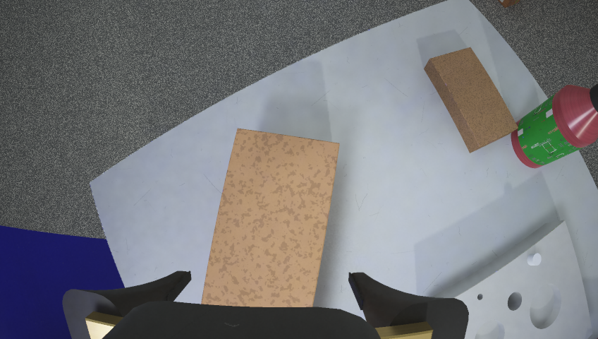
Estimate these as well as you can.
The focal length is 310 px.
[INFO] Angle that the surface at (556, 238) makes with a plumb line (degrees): 90
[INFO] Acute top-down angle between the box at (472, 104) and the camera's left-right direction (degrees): 69
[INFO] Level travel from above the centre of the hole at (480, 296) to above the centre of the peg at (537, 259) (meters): 0.071
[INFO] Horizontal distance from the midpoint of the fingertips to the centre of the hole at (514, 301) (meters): 0.224
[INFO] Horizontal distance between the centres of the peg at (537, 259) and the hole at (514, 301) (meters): 0.045
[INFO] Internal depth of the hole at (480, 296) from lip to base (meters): 0.008
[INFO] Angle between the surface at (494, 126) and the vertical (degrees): 90
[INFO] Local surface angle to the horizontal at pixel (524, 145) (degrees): 90
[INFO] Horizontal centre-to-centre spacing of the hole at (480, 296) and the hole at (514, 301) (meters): 0.044
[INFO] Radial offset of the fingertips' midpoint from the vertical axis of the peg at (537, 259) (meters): 0.241
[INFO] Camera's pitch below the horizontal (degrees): 75
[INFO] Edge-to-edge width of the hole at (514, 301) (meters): 0.019
